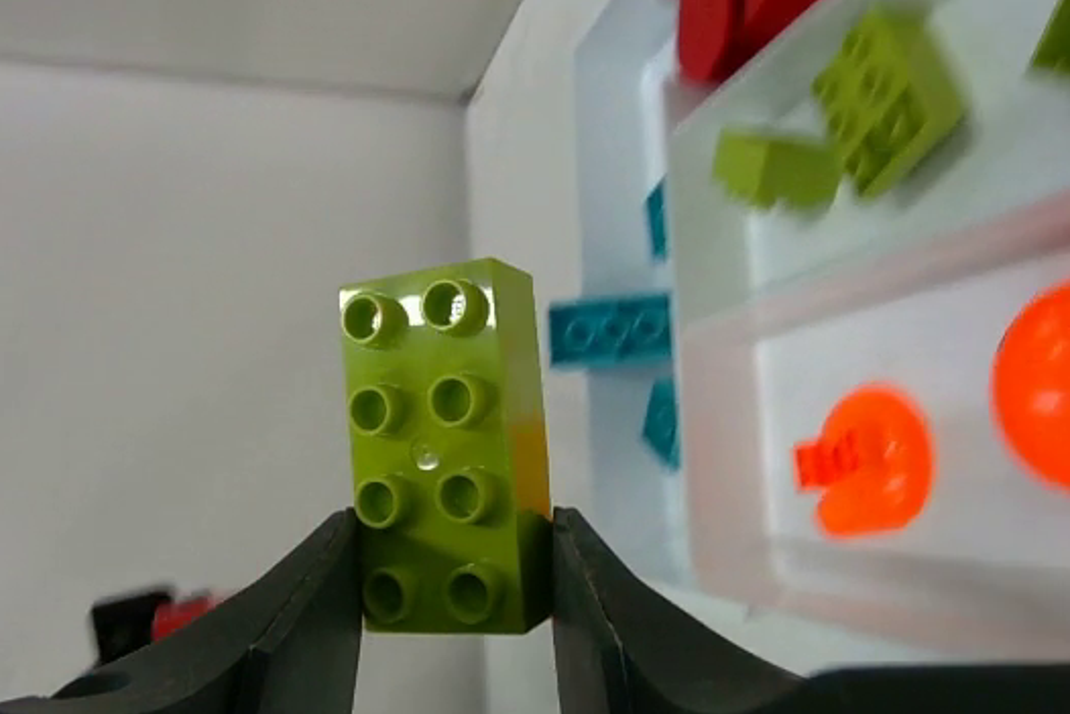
(1) Looking at the picture, what's the actual width of the lime green brick? Give it in centimetres. Tell me briefly.
Solution: About 3.4 cm.
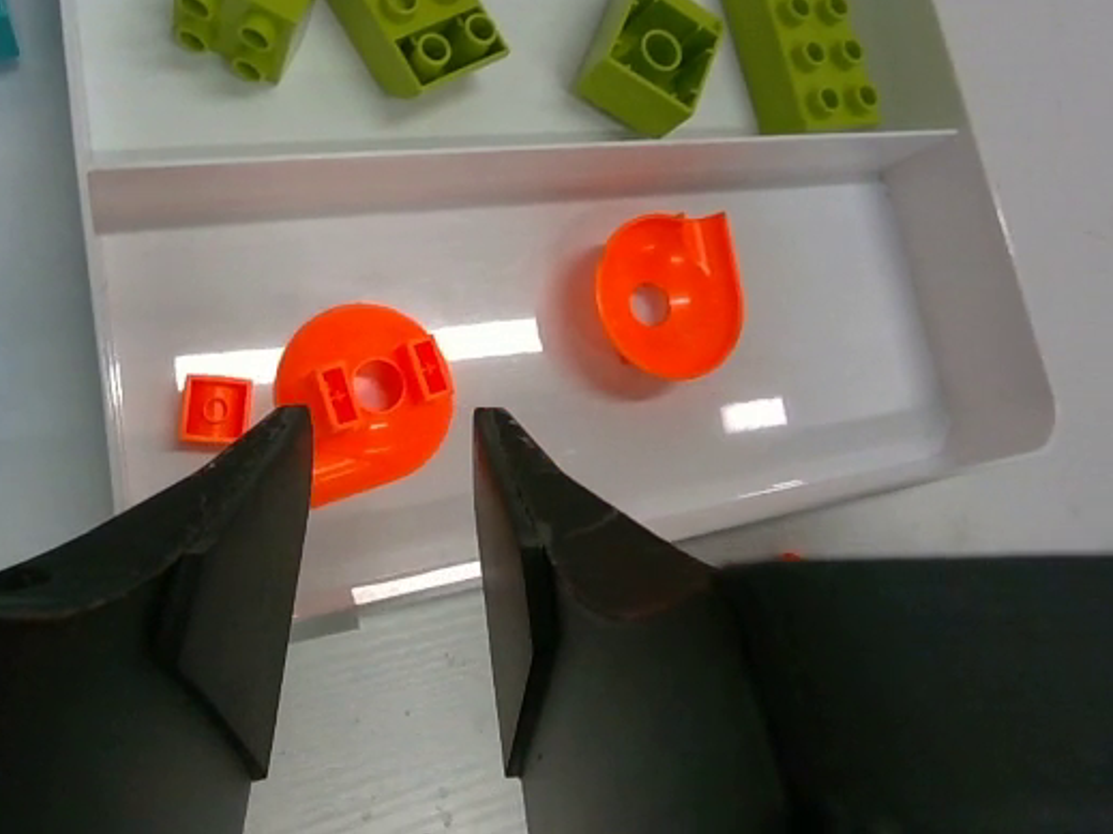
(2) Looking at the picture, what's the actual width of the tiny orange plate? Give it in centimetres. Tell me briefly.
Solution: About 1.6 cm.
